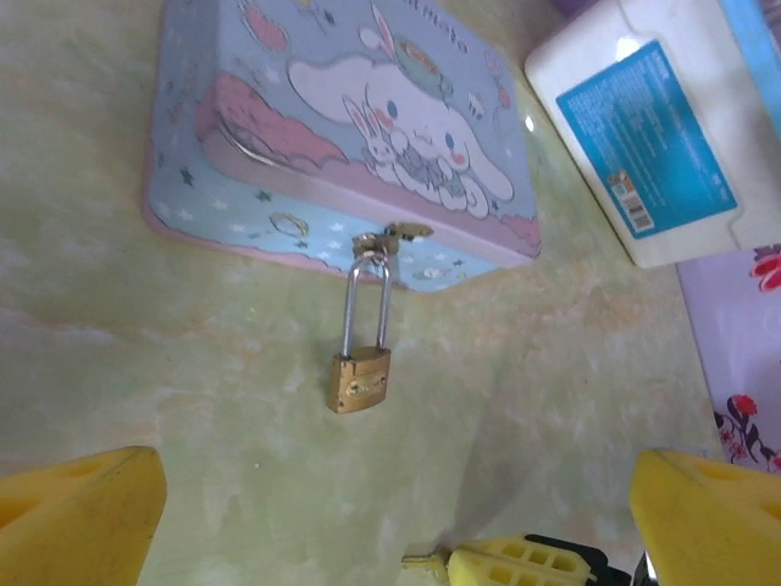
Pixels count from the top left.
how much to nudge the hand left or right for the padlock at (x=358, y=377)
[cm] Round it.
2 left
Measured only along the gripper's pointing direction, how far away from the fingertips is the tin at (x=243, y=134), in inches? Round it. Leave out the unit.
3
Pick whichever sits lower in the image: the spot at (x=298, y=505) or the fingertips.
the spot at (x=298, y=505)
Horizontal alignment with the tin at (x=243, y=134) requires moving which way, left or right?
left
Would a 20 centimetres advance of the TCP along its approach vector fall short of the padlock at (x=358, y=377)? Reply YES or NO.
NO
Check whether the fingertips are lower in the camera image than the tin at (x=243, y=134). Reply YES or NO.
YES
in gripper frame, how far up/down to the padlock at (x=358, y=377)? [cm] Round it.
7 down
